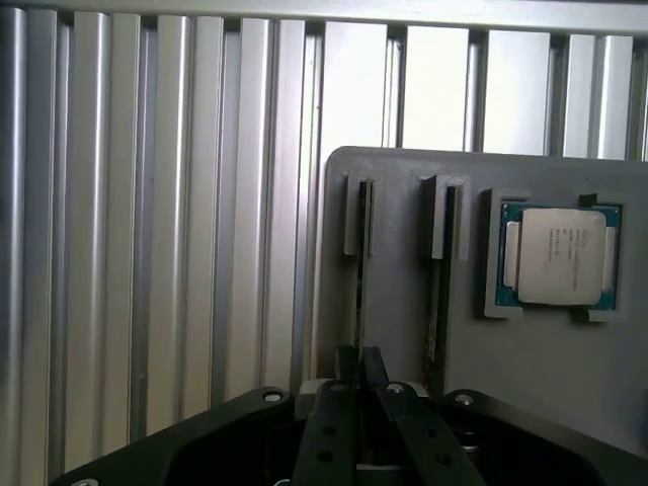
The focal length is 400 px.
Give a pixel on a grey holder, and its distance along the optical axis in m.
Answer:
(406, 172), 0.186 m

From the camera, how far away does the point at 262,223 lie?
194 millimetres

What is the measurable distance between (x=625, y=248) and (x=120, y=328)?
238mm

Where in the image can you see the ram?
[361, 273]

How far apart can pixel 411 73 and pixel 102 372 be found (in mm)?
210

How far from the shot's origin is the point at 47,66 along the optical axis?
19.2cm

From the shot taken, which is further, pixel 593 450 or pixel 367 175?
pixel 367 175

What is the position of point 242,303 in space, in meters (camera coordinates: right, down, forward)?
(-0.039, 0.027, 0.195)

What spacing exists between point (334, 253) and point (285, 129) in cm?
6.5

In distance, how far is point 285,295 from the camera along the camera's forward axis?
0.638 feet

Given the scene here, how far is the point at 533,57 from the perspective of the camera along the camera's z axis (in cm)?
19.2

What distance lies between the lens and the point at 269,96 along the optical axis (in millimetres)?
193

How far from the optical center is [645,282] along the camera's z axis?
0.187 meters

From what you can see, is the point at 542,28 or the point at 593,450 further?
the point at 542,28

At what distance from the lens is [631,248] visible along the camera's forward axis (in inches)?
6.94

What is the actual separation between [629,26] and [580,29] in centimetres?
2.3

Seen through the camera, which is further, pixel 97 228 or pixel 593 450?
pixel 97 228

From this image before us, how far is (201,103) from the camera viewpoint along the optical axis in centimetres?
19.2

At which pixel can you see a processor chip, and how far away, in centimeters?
[562, 254], 17.3 centimeters

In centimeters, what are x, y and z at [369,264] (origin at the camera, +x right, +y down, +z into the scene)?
(2.1, 0.8, 18.7)
